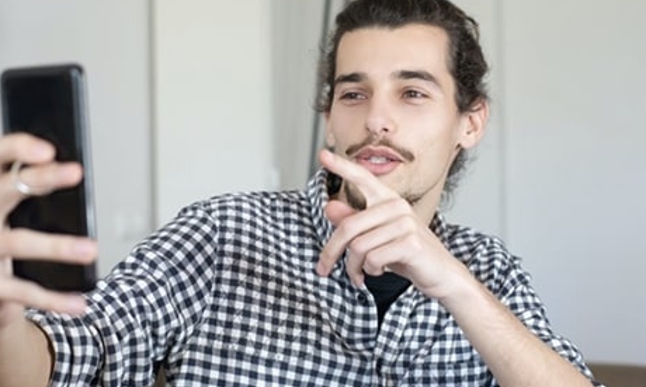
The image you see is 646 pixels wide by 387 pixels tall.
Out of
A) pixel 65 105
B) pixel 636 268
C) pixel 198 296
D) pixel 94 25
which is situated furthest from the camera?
pixel 636 268

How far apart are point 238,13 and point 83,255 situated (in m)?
1.81

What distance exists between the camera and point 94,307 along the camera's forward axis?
2.98ft

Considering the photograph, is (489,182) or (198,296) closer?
(198,296)

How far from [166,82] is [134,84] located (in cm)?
8

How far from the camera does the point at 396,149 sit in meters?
1.16

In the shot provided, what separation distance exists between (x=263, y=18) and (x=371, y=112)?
48.7 inches

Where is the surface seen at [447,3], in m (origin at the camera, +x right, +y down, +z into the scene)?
(0.17, -0.27, 1.35)

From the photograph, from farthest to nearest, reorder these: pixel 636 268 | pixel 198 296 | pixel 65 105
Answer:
1. pixel 636 268
2. pixel 198 296
3. pixel 65 105

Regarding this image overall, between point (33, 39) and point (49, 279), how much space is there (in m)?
1.32

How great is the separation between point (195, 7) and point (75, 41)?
389 mm

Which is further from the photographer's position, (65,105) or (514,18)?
(514,18)

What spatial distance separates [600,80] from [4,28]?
1616 mm

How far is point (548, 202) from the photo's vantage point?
2.71 meters

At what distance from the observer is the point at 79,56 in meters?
1.95

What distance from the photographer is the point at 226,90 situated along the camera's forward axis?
2.30 metres

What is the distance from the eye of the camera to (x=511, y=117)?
9.00 feet

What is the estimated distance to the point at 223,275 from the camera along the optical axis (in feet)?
3.63

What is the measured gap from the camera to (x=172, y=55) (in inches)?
86.9

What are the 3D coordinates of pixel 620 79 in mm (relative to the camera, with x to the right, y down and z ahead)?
(807, -311, 2633)

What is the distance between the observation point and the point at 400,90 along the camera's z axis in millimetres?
1202

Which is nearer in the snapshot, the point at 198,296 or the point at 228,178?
the point at 198,296

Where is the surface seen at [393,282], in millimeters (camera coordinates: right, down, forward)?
(85, 107, 1160)
